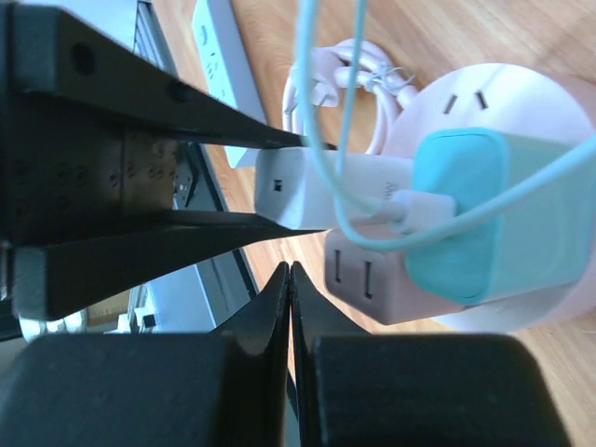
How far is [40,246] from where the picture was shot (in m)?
0.092

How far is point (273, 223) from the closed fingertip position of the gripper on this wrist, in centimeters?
2.2

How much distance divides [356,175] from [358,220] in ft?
0.057

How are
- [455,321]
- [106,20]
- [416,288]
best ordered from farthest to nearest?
[106,20]
[455,321]
[416,288]

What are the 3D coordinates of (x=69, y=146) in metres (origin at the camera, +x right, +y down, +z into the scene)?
(-0.067, -0.022, 0.106)

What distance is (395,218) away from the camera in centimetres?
8.4

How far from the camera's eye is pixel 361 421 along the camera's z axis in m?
0.029

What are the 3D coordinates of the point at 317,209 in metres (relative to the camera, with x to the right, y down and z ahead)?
(0.009, -0.004, 0.134)

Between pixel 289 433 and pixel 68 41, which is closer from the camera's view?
pixel 68 41

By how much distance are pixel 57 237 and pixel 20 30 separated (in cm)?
5.4

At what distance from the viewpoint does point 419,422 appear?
0.096 feet

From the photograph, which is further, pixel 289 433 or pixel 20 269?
pixel 289 433

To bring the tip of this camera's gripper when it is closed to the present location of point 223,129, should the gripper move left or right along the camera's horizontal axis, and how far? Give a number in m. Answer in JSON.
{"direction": "left", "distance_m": 0.025}

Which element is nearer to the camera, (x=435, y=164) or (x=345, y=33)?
(x=435, y=164)

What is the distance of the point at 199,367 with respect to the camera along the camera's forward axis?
0.105 ft

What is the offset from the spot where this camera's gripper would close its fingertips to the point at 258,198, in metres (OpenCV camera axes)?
(-0.016, -0.031, 0.021)

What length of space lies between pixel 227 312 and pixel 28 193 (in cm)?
36.5

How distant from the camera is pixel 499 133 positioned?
8.2cm

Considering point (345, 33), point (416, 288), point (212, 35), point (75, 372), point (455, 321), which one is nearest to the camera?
point (75, 372)

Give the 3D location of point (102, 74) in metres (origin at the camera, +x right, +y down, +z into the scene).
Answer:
(-0.052, -0.041, 0.098)

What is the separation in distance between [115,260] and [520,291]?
113mm

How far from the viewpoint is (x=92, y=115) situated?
0.113m

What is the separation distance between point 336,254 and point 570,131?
80 millimetres

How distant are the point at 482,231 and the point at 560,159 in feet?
0.086

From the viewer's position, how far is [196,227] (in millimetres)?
132

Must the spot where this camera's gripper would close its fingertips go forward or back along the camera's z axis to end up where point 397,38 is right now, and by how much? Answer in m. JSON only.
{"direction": "forward", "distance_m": 0.042}

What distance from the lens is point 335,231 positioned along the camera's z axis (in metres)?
0.133
